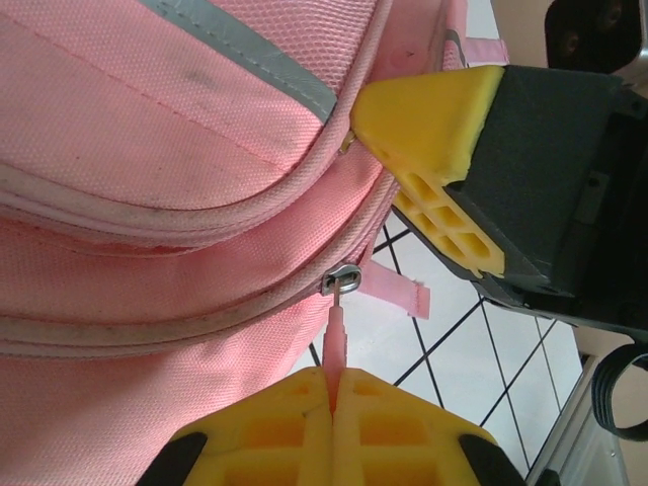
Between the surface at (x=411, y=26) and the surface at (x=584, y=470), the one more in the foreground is the surface at (x=411, y=26).
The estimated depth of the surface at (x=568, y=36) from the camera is 15.2 cm.
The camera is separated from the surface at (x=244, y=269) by 12.0 cm.
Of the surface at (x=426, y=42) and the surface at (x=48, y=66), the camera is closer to the surface at (x=48, y=66).
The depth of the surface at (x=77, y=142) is 8.8 cm.
